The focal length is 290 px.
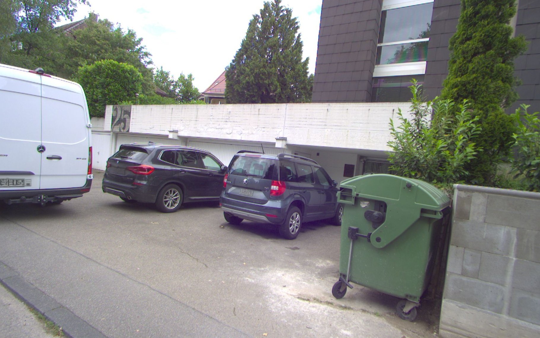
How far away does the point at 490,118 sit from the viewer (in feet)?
13.9

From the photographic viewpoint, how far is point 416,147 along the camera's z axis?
4.42 m

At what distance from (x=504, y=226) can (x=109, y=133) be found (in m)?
17.9

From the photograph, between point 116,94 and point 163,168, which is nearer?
point 163,168

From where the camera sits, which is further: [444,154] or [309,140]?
[309,140]

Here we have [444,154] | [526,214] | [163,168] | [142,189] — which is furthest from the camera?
[163,168]

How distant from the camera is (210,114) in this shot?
464 inches

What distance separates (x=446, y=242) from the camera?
149 inches

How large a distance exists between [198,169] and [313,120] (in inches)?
156

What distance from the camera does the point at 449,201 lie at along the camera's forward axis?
3.25 metres

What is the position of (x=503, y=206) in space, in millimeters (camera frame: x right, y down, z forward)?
(2074, 317, 2574)

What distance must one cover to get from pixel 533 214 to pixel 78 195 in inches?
274

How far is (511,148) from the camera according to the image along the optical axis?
3.73m

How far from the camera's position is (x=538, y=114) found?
3626 mm

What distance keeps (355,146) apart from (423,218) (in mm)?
6088

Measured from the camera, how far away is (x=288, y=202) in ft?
18.7

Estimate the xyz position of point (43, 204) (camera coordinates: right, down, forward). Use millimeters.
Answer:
(-4048, 601, 5224)

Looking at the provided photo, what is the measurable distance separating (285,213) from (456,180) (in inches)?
111

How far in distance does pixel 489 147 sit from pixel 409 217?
2.34 meters

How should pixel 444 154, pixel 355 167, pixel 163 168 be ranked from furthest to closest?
pixel 355 167 → pixel 163 168 → pixel 444 154

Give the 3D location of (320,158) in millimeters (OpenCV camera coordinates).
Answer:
(2024, -411, 11664)

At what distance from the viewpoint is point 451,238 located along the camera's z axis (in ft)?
11.1

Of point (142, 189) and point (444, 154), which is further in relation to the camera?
point (142, 189)
